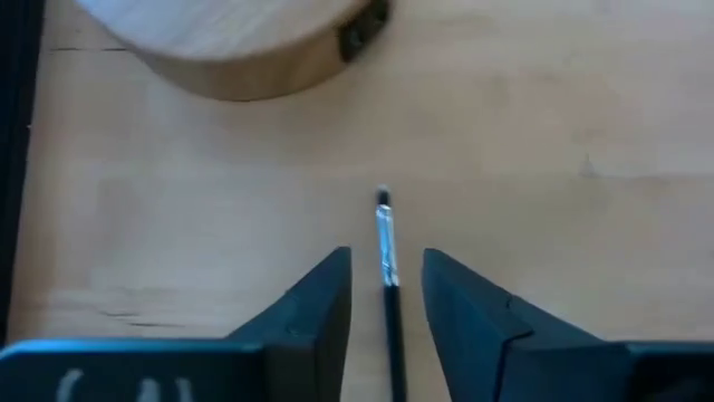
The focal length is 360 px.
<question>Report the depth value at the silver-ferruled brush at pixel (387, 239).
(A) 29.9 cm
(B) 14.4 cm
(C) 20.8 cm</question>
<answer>B</answer>
